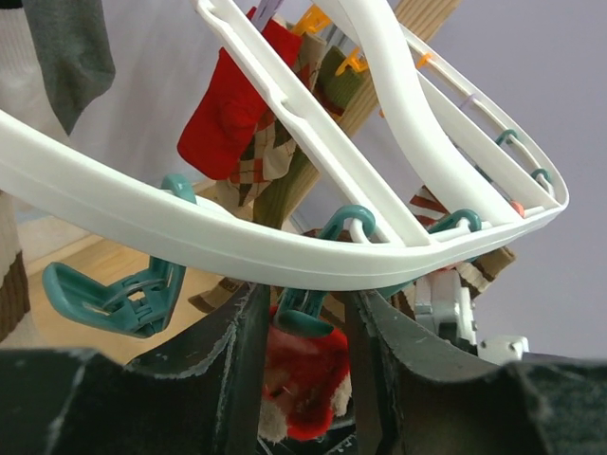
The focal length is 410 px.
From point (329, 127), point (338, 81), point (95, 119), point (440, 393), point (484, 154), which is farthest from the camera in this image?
point (95, 119)

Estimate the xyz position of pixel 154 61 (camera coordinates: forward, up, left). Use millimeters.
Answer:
(537, 219, 196)

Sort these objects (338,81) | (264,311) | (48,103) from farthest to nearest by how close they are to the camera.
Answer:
(338,81), (48,103), (264,311)

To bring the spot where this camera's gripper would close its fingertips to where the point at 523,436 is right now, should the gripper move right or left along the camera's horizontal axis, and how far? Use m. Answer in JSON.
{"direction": "right", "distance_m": 0.018}

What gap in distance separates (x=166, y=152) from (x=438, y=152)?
58.0 centimetres

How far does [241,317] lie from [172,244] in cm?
2.4

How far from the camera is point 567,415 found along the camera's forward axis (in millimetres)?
31

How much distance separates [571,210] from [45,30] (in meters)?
0.590

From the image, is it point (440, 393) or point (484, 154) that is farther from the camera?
point (484, 154)

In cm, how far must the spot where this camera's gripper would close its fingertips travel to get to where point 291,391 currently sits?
4.3

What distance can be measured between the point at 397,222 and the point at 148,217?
0.263 feet

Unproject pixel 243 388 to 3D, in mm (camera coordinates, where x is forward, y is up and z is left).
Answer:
(86, -34, 13)

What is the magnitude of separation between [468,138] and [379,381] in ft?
0.704

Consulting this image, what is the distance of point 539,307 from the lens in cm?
58.6

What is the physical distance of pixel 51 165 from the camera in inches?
3.04

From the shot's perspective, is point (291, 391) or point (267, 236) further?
point (291, 391)

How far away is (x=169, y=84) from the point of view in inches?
22.93

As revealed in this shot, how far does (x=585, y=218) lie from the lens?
20.18 inches

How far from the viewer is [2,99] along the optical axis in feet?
0.981

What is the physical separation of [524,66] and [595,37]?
0.252 feet

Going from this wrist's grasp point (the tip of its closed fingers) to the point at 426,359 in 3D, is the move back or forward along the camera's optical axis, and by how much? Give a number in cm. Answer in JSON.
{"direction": "back", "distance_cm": 7.8}

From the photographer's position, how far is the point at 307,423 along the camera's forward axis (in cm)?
15.5

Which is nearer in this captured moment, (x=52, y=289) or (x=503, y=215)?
(x=52, y=289)

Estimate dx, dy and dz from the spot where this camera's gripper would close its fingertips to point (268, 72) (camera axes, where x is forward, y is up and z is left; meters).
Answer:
(0.009, 0.079, 0.014)

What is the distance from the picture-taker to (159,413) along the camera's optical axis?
0.150 ft

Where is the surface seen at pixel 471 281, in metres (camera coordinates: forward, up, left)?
(0.230, -0.030, -0.095)

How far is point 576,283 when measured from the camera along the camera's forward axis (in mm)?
543
